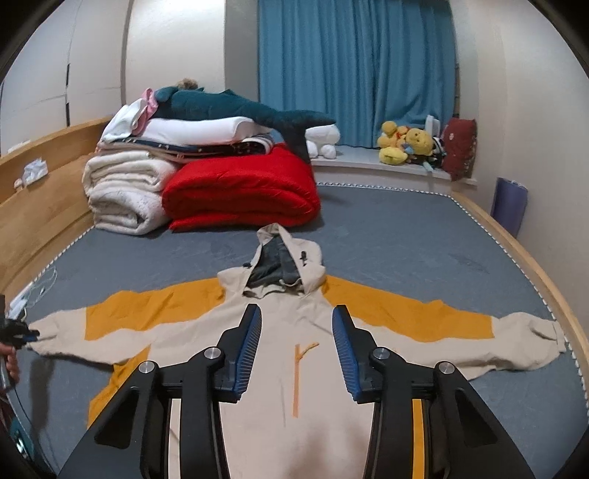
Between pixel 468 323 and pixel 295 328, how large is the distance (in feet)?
1.254

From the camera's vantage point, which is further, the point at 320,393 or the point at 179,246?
the point at 179,246

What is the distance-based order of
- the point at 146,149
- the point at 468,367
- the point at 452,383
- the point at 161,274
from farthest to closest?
the point at 146,149, the point at 161,274, the point at 468,367, the point at 452,383

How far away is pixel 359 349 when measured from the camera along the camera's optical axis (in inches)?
3.28

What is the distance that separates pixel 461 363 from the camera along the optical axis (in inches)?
11.38

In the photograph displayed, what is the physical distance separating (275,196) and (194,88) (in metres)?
0.938

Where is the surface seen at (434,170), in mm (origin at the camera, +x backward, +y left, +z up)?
(-1032, -773, 443)

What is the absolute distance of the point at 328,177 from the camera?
1.171 meters

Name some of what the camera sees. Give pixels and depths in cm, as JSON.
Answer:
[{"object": "blue curtain", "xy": [357, 70], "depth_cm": 130.1}, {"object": "hood", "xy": [283, 261], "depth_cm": 55.1}, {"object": "grey bed cover", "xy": [405, 240], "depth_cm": 70.8}, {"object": "short orange zipper strip", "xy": [296, 375], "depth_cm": 33.4}, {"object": "red blanket", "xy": [239, 192], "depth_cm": 69.0}]

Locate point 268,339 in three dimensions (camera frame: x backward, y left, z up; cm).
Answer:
(-39.7, 5.0, -16.5)

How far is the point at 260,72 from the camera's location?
4.626 feet

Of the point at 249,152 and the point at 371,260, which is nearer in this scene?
the point at 371,260

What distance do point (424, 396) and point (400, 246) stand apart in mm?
683

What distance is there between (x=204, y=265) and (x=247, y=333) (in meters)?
0.598

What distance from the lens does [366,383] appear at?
67mm

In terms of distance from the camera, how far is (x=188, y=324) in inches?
16.33

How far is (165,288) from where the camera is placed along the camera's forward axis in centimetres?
52.3

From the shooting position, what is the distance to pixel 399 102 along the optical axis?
4.567 feet
